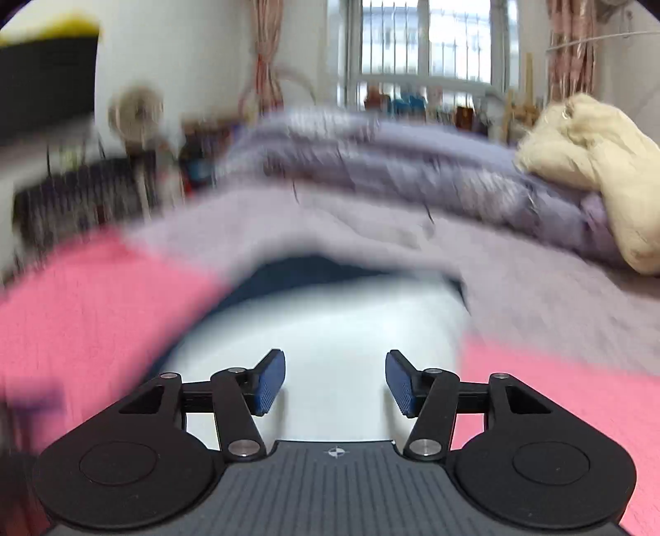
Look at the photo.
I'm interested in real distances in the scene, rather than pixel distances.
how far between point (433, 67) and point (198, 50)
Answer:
196 cm
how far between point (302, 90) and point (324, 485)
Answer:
246 cm
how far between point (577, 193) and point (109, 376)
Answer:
85 cm
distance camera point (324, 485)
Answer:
5 cm
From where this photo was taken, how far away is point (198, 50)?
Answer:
152 cm
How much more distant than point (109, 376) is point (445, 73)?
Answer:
194 cm
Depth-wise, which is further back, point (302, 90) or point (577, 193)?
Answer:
Point (302, 90)
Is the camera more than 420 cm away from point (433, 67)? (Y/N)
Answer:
N
